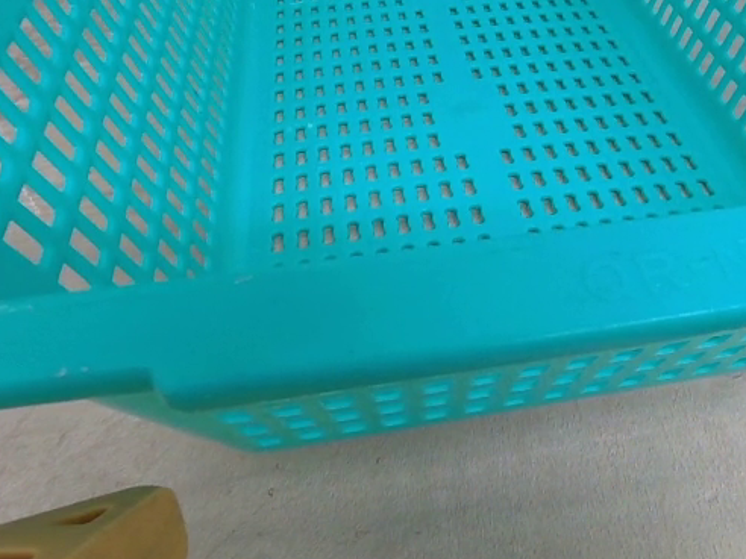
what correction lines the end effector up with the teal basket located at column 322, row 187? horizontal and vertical 2.2 inches to the left / 0.3 inches up
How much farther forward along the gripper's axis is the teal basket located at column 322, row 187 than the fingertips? 6.1 inches
